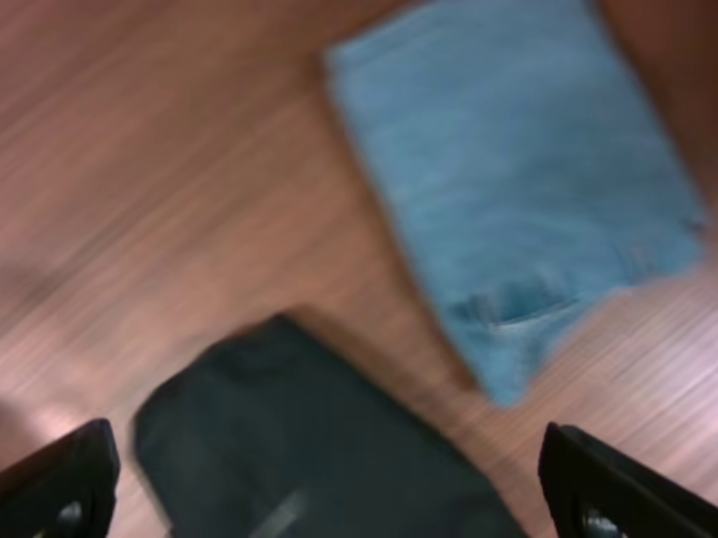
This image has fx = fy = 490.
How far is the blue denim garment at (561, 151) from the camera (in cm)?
32.3
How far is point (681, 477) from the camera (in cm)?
33.4
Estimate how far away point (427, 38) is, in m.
0.321
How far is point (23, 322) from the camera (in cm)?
37.6
